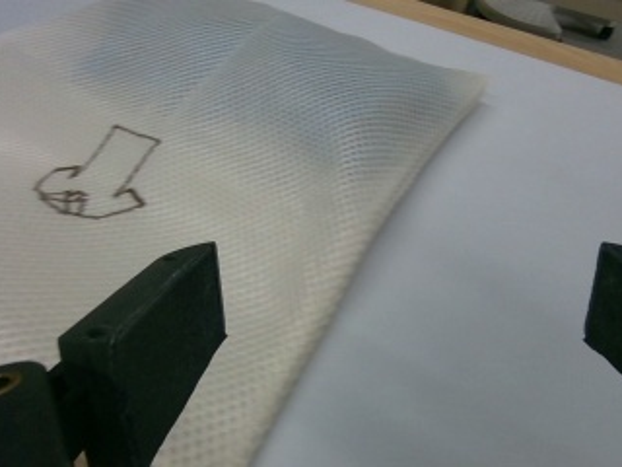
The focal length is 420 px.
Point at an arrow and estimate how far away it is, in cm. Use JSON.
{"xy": [94, 176], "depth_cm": 22.2}
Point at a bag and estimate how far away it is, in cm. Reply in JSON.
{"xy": [210, 146], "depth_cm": 22.8}
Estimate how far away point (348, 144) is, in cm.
21.2
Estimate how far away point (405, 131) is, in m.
0.230
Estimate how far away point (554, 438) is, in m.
0.154
